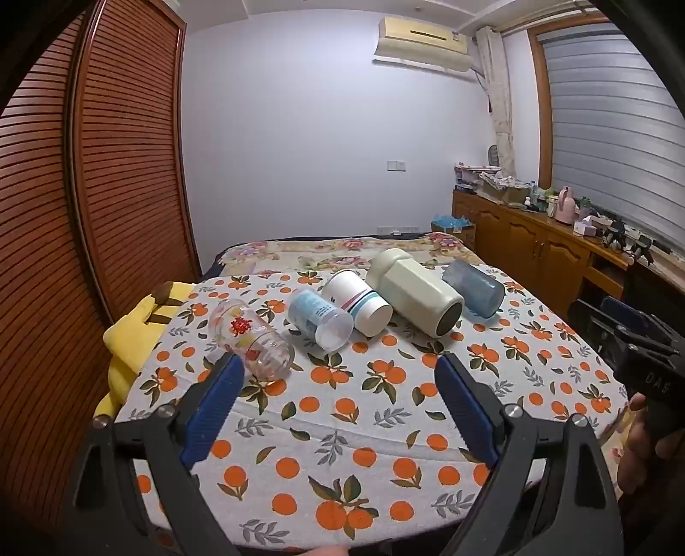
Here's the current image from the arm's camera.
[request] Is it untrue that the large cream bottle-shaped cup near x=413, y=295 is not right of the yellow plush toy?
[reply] Yes
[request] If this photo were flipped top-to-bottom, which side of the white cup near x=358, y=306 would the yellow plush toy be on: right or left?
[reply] Left
